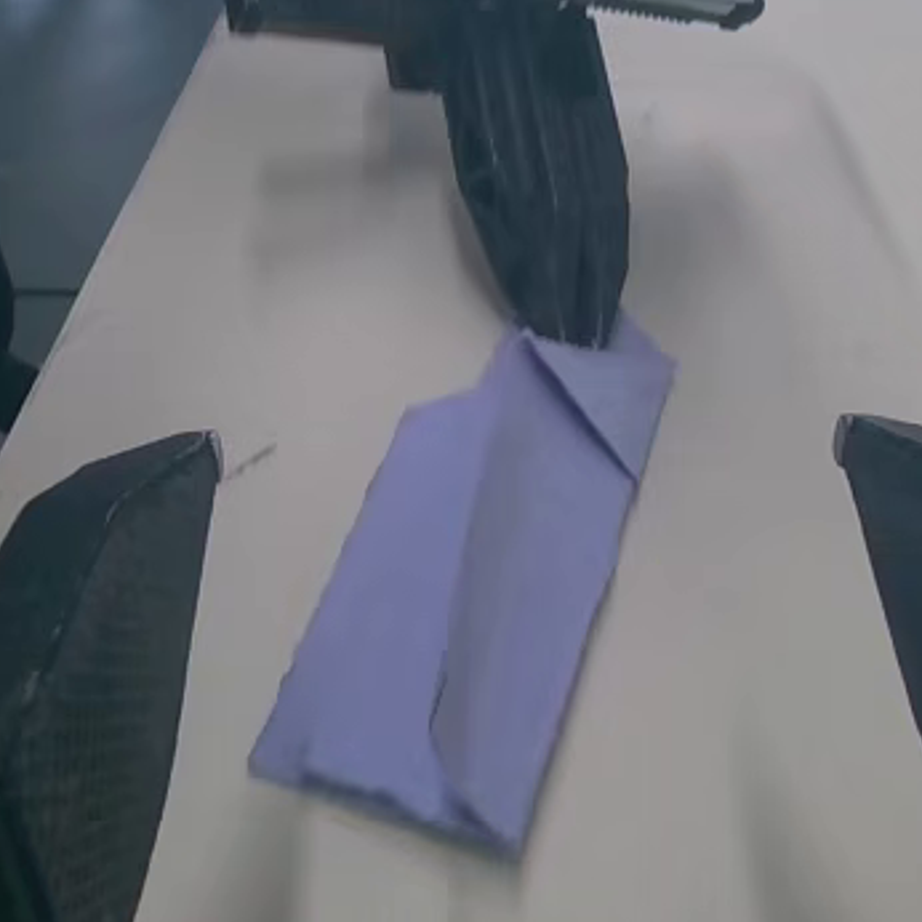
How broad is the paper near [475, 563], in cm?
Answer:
4.3 cm.
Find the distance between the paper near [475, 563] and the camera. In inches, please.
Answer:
6.8 in.
